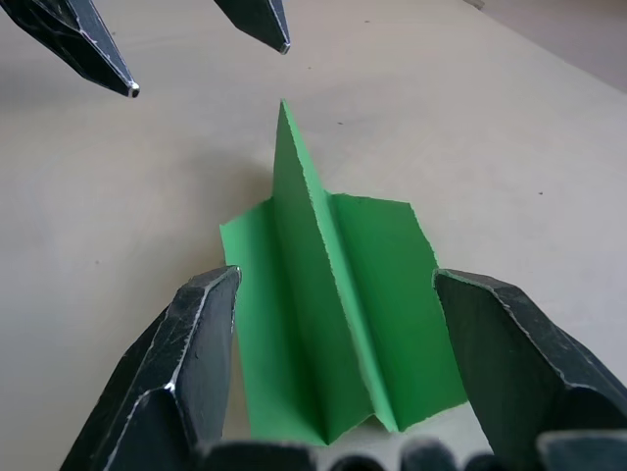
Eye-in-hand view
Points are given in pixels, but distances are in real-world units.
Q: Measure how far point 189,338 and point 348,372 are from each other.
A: 60 mm
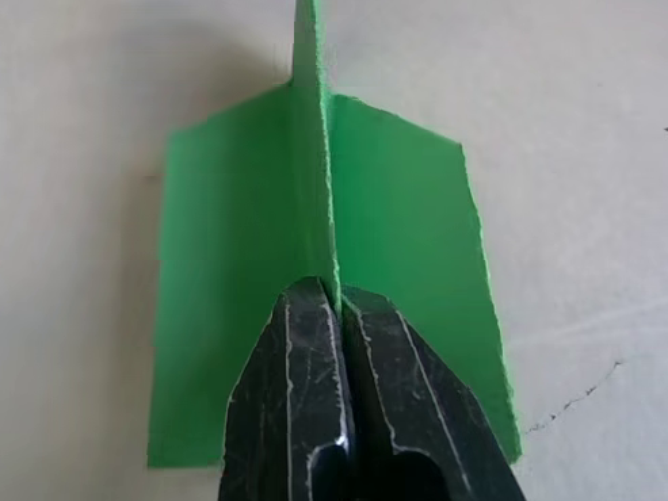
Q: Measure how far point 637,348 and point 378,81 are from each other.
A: 102 mm
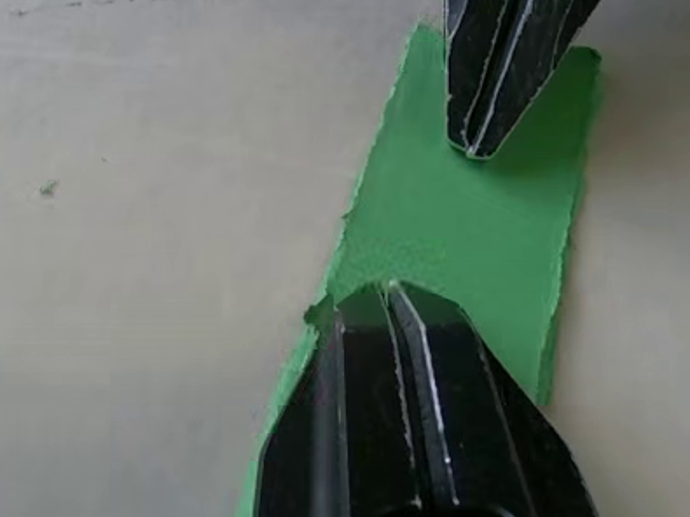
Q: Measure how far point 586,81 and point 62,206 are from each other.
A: 99 mm
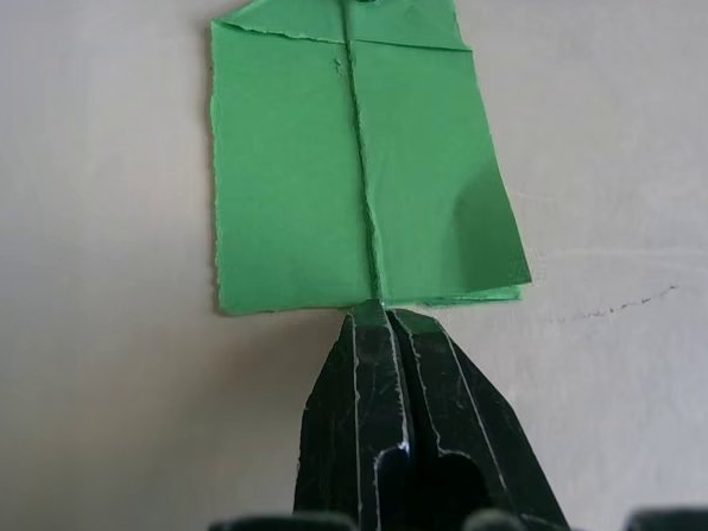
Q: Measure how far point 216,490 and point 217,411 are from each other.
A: 14 mm
